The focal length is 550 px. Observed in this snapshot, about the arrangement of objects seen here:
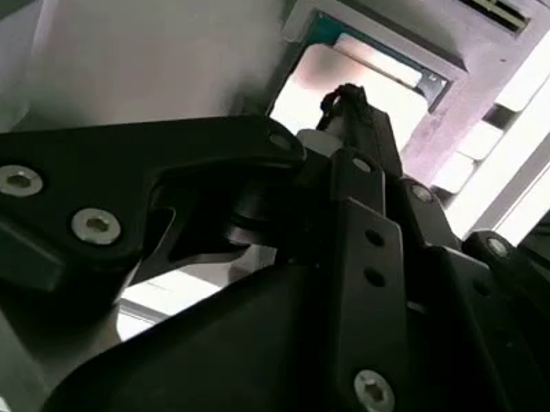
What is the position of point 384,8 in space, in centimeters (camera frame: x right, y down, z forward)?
(3.4, -6.1, 16.3)

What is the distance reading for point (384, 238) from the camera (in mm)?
96

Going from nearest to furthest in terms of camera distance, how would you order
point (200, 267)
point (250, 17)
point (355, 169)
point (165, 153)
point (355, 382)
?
point (355, 382), point (165, 153), point (355, 169), point (250, 17), point (200, 267)

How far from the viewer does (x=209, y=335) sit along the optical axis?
0.236ft

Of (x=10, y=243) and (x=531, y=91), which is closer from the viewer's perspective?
(x=10, y=243)

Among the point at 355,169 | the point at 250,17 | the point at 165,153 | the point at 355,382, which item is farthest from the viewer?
the point at 250,17

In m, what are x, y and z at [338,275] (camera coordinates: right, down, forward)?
(0.010, 0.010, 0.081)

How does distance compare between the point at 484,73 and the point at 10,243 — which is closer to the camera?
the point at 10,243

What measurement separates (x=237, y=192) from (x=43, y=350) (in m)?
0.048

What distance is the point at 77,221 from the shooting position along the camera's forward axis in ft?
0.248

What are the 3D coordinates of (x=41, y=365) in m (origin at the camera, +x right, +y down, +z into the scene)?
(-0.028, 0.019, 0.069)

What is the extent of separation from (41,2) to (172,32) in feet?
0.131

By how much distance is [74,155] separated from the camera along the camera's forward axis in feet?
0.281

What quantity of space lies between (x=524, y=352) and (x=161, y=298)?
20.0 centimetres

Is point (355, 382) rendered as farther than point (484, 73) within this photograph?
No

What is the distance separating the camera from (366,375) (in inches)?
2.63

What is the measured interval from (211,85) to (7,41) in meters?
0.062

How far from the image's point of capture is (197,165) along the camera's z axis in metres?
0.097

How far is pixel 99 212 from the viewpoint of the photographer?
7.9cm

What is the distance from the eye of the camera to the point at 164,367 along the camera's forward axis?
0.215 ft

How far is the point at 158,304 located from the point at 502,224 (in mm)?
157

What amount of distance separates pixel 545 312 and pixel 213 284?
0.169m

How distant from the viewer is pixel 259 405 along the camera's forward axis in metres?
0.066
